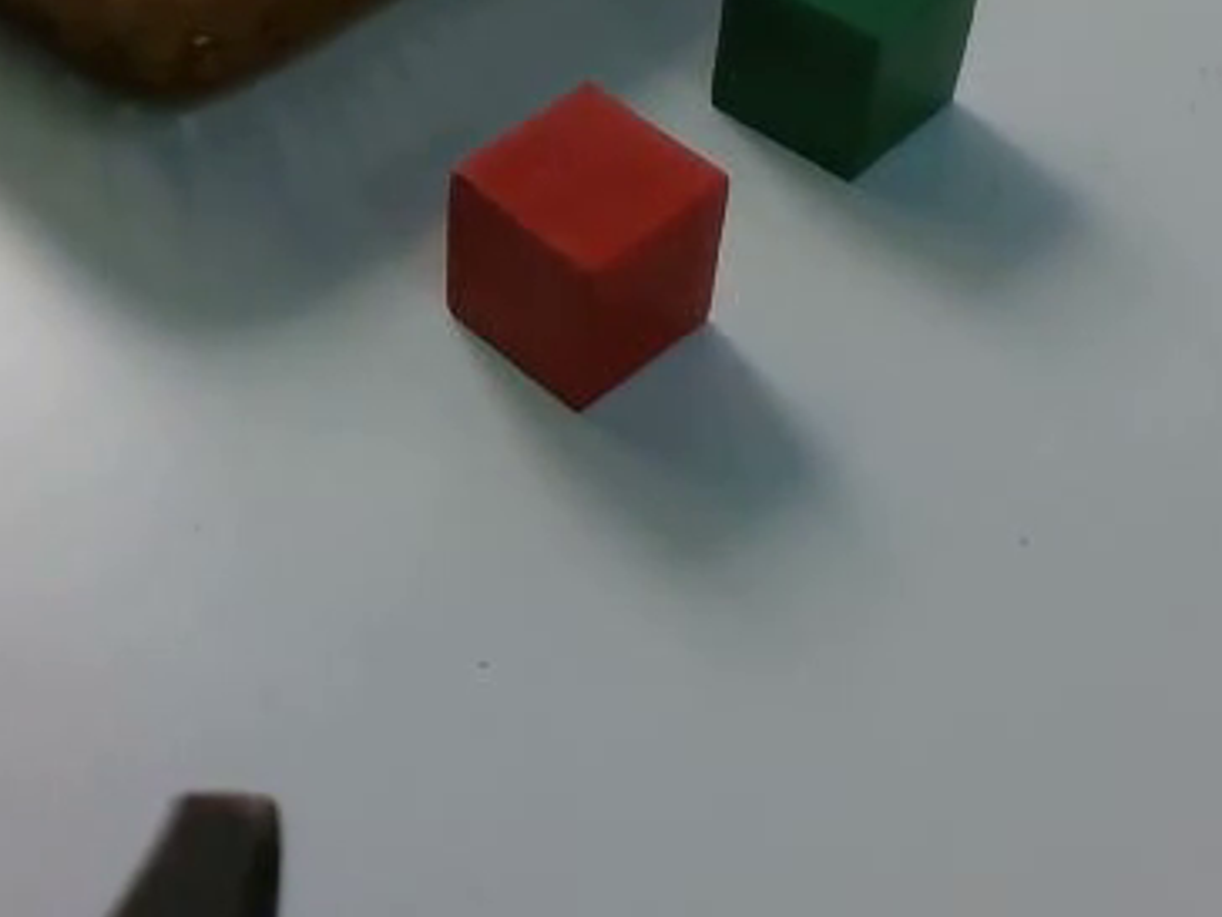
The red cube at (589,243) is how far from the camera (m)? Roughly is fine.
Roughly 0.48 m
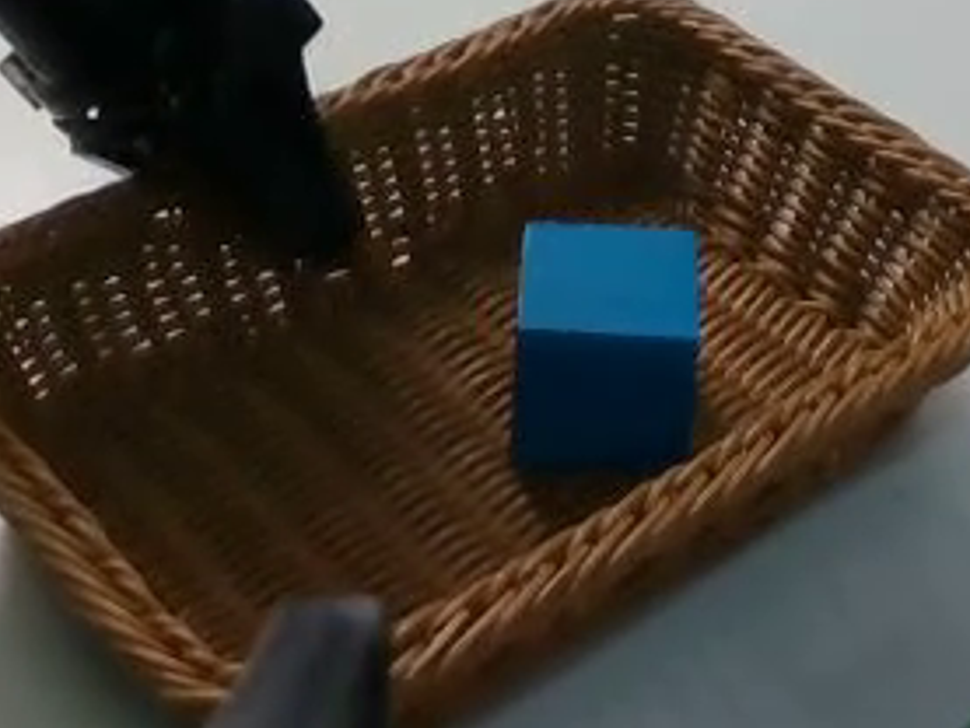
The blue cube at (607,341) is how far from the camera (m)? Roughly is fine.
Roughly 0.58 m
